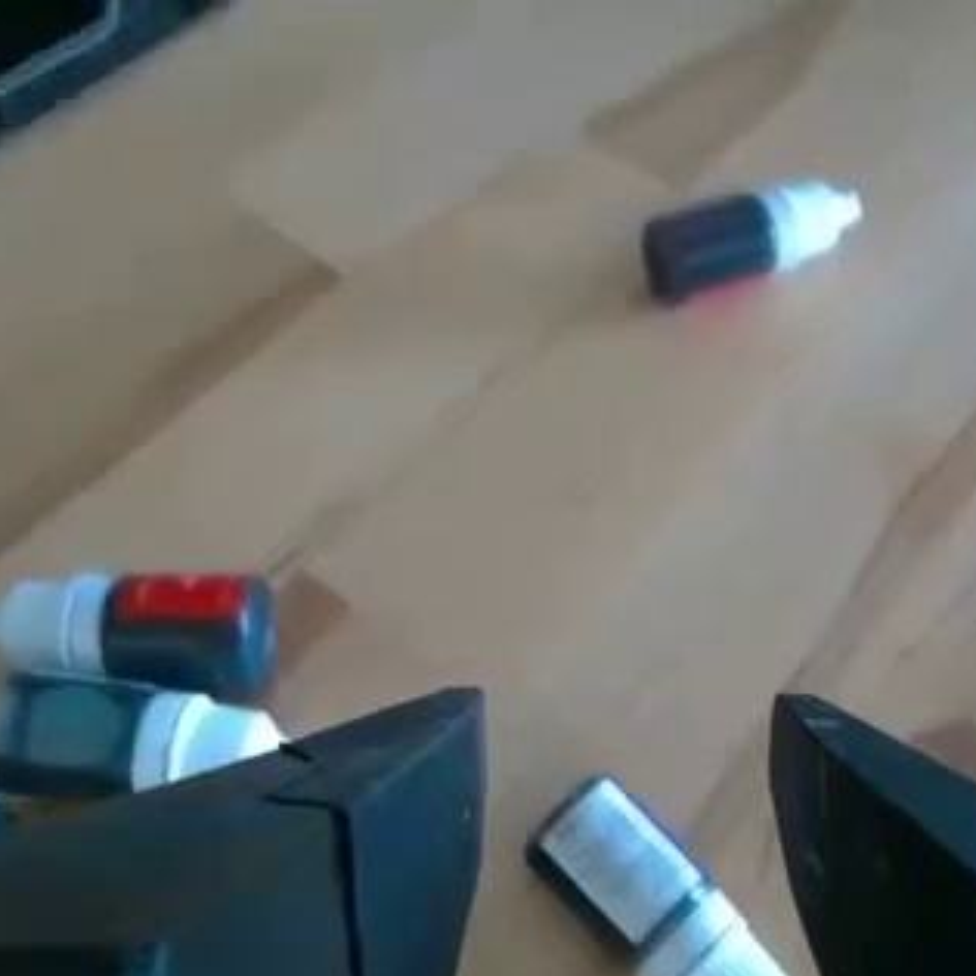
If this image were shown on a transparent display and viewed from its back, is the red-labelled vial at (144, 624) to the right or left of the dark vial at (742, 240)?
Right
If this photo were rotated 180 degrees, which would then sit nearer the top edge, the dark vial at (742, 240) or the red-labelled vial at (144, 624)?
The red-labelled vial
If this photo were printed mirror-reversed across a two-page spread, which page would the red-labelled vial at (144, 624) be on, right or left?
Right
